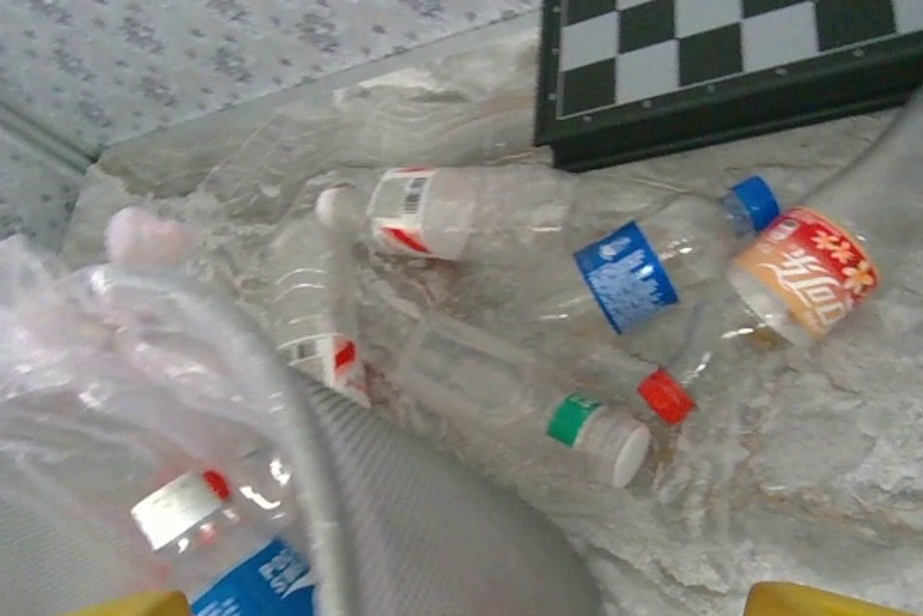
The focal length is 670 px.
Is the blue-cap bottle located at [631, 272] too wide to be grasped by fingers that can open only to 0.1 m?
1: Yes
2: No
2
left or right: which way must the orange-label bottle located at [802, 272] shift to be centred horizontally in the frame?
1: left
2: right
1
Relative to the green-label bottle located at [571, 414], how far left/right, up/down and forward/back is the orange-label bottle located at [802, 272], using the camera's directions?
1: left: 0.108 m, down: 0.074 m and back: 0.047 m
2: left: 0.108 m, up: 0.074 m and back: 0.047 m
3: right: 0.108 m, up: 0.074 m and back: 0.047 m
4: right: 0.108 m, down: 0.074 m and back: 0.047 m
3
which way does the orange-label bottle located at [802, 272] need to move to get to the blue-cap bottle located at [631, 272]? left or right?
1: left
2: right
1
In the image, to move the blue-cap bottle located at [631, 272] to the green-label bottle located at [571, 414], is the direction down or up?
1: down
2: up
1
Is the green-label bottle located at [571, 414] too broad to fit between fingers with a 0.02 m opening?
1: Yes
2: No
1
